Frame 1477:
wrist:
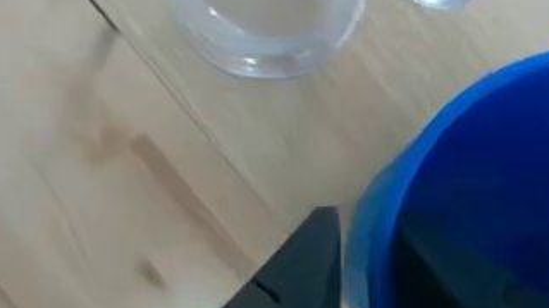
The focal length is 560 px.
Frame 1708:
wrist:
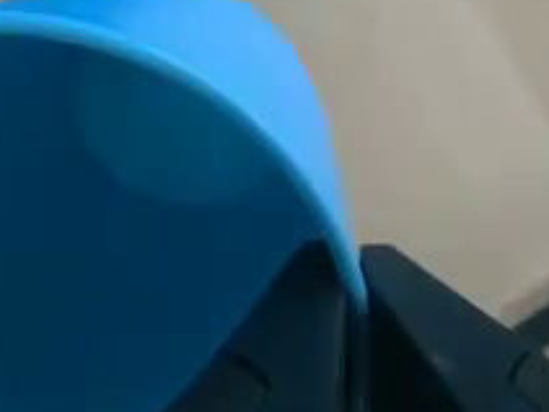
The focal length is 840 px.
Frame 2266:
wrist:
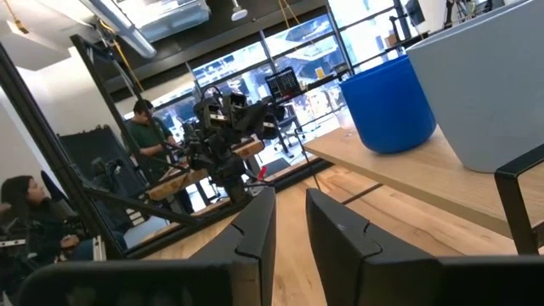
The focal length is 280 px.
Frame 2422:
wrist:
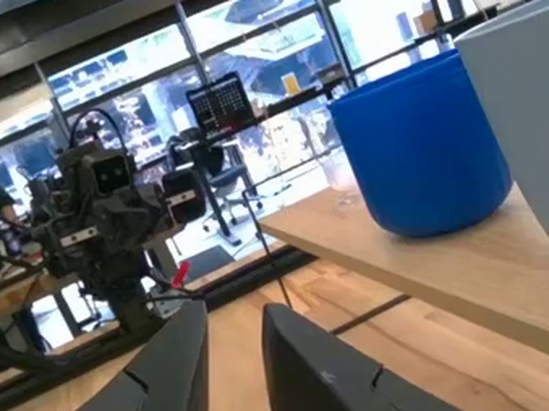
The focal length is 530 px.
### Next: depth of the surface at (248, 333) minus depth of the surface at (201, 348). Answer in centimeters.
The surface at (248, 333) is more remote from the camera than the surface at (201, 348) by 56.2 centimeters.

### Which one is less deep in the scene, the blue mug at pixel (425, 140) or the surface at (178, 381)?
The nearer to the camera, of the blue mug at pixel (425, 140) and the surface at (178, 381), is the surface at (178, 381).

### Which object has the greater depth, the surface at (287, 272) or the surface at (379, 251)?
Checking the surface at (287, 272) against the surface at (379, 251), the farther from the camera turns out to be the surface at (287, 272).

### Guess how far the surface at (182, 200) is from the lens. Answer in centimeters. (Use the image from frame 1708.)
In camera coordinates, the surface at (182, 200) has a depth of 17.4 centimeters.

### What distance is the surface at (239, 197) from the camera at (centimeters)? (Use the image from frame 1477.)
The depth at the surface at (239, 197) is 33.2 centimeters.

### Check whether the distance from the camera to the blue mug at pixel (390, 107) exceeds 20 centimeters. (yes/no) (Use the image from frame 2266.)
Yes

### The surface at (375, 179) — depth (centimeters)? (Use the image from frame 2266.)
Along the camera's viewing axis, the surface at (375, 179) is 28.0 centimeters out.

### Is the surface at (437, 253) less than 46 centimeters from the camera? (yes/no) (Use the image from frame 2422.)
Yes

